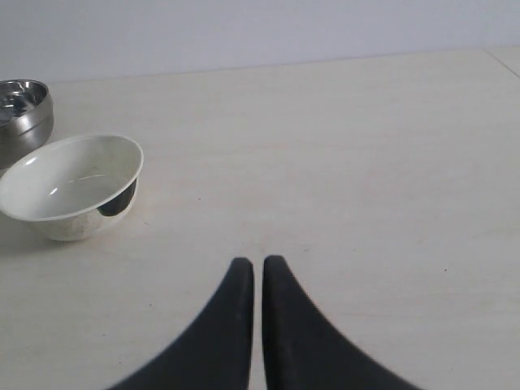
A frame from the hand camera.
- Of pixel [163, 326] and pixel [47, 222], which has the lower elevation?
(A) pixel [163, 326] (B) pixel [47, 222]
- A
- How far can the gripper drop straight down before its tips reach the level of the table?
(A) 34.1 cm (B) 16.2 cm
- B
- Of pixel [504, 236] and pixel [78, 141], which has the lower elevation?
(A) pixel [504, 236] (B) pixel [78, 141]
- A
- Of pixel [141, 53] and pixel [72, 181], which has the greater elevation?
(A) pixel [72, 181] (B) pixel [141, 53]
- B
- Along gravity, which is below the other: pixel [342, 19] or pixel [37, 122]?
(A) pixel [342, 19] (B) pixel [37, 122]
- B
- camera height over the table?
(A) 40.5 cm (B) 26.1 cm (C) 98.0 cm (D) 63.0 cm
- B
